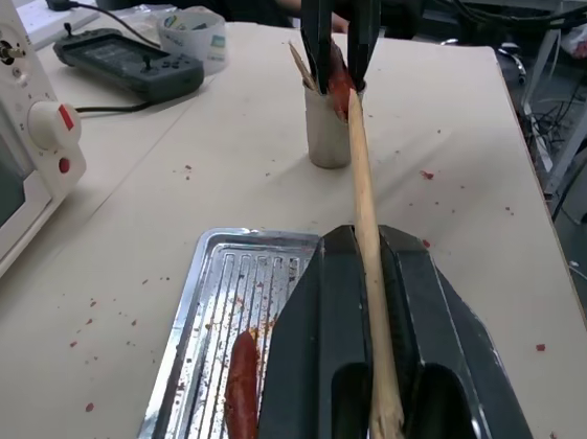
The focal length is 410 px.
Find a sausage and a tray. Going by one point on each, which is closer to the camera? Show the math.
Sausage: pixel (241, 386), depth ~ 22.8 cm
Tray: pixel (245, 273), depth ~ 30.6 cm
Depths: 22.8 < 30.6
Answer: sausage
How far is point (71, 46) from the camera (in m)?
0.550
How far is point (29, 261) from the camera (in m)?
0.311
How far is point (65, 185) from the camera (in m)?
0.333
